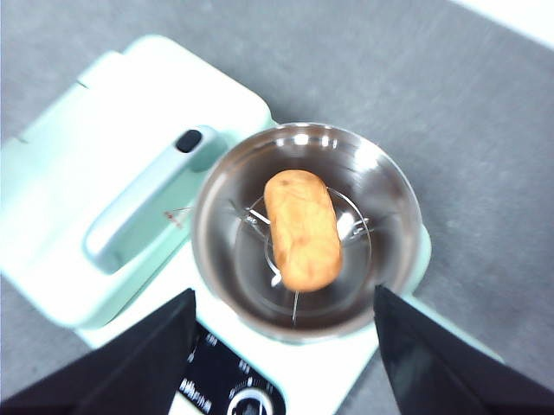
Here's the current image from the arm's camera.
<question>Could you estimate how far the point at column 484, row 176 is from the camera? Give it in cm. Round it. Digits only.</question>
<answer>43</answer>
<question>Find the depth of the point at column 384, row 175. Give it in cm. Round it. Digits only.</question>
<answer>27</answer>
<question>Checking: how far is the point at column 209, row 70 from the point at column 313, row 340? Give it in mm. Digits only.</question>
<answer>270</answer>
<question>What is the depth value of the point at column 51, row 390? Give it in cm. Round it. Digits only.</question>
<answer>7</answer>
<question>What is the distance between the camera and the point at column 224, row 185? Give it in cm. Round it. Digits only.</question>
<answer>28</answer>
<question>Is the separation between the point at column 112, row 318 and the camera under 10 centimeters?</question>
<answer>No.</answer>
